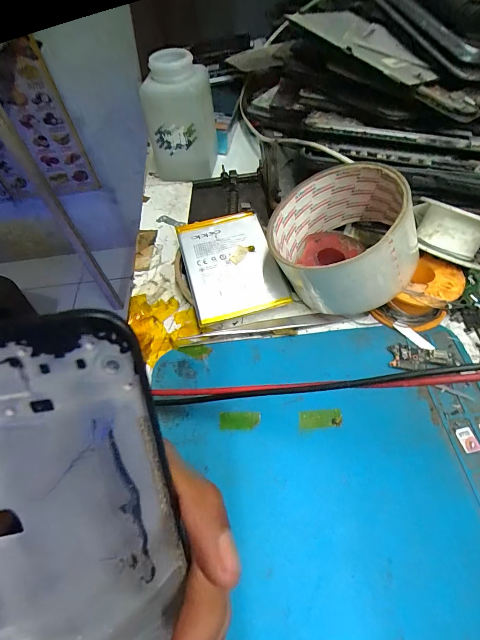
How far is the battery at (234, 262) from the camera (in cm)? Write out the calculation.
Endpoints: (220, 217), (246, 315)
Real size ≈ 7.2 cm
Size in the image = √((246 - 220)² + (315 - 217)²) = 101 px
Focal length ≈ 340 px
Depth = focal length × real size / size in the image = 340 × 7.2 / 101 = 24.2 cm
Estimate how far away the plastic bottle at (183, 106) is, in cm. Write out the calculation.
Endpoints: (169, 48), (188, 181)
Real size ≈ 12.4 cm
Size in the image = √((188 - 169)² + (181 - 48)²) = 134 px
Depth = focal length × real size / size in the image = 340 × 12.4 / 134 = 31.5 cm
